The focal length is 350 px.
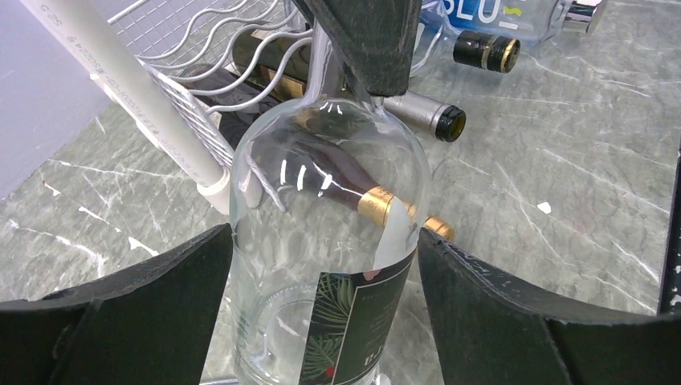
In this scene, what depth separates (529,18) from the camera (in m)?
0.324

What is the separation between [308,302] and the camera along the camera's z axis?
5.09 inches

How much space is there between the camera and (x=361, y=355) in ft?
0.441

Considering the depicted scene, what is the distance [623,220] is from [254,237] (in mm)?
257

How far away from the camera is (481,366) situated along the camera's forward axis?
0.083 m

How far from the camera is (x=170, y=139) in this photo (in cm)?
25.8

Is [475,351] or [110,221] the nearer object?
[475,351]

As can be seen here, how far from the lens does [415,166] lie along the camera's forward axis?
0.132m

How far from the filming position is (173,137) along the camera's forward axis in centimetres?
25.7

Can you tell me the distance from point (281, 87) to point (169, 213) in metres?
0.180

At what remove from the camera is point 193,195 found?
379 mm

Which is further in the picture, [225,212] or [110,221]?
[110,221]

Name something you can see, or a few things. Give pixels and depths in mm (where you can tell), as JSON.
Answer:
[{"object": "grey marbled counter", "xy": [562, 160], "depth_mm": 280}, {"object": "white wire wine rack", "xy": [185, 104]}, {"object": "dark leafy label", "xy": [347, 329], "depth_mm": 125}]

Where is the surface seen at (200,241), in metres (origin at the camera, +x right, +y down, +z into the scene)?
(-0.048, 0.016, 0.120)

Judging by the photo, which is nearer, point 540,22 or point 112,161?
point 540,22

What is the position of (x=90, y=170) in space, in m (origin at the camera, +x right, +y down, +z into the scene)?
(-0.337, -0.033, 0.464)

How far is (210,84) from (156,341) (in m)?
0.294

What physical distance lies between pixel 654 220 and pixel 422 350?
18.2cm
